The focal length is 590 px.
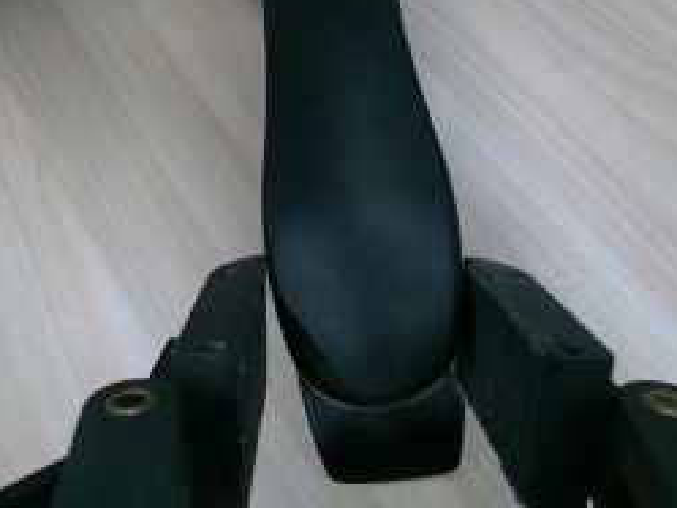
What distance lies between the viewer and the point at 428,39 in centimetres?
22.8

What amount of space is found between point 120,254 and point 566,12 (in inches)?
7.36

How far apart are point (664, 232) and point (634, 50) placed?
7.1 centimetres

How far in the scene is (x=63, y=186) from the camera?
221mm

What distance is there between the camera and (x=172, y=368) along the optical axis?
72mm

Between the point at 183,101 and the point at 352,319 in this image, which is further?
the point at 183,101

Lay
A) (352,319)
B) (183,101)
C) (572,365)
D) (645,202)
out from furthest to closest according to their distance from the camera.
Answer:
(183,101)
(645,202)
(352,319)
(572,365)

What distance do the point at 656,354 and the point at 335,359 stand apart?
128mm

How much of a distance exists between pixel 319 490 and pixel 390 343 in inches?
3.87

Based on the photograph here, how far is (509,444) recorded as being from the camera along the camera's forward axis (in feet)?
0.274

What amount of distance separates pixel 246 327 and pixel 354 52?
0.241ft

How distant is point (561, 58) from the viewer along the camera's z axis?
0.219 metres

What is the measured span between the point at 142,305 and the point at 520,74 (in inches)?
6.20

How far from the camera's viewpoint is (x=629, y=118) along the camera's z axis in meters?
0.207

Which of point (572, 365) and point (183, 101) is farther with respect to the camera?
point (183, 101)

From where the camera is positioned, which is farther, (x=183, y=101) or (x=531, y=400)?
(x=183, y=101)

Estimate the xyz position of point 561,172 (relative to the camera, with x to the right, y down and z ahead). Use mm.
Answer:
(74, -27, 202)

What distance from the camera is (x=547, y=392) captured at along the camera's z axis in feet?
0.242

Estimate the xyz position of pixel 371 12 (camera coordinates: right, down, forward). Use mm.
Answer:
(8, -57, 141)

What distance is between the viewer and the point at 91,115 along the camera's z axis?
232 millimetres

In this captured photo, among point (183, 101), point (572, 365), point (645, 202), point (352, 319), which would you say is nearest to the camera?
point (572, 365)

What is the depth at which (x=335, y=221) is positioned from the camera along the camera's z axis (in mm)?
100

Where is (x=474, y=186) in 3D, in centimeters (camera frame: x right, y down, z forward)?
(4.6, -2.3, 20.3)
